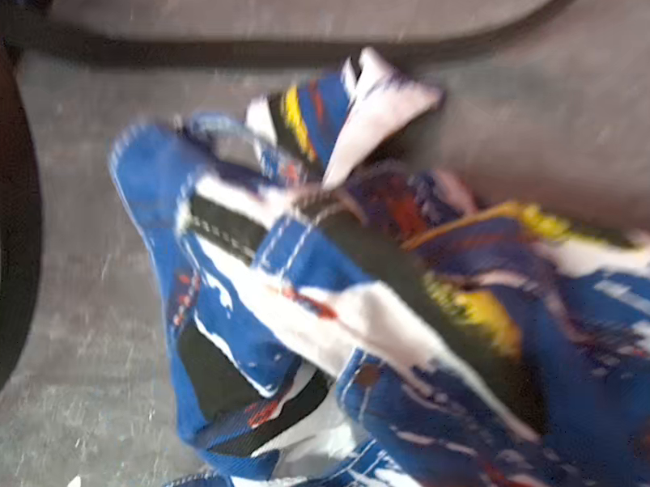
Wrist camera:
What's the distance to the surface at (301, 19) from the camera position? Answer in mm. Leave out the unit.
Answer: 500
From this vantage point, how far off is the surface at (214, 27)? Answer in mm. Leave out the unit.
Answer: 526
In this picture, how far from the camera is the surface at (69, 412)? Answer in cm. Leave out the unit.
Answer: 36.1
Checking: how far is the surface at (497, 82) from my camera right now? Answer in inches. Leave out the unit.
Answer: 16.1
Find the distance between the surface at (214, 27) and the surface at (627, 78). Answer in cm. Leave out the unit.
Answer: 34.8
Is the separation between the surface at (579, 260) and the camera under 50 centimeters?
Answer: Yes
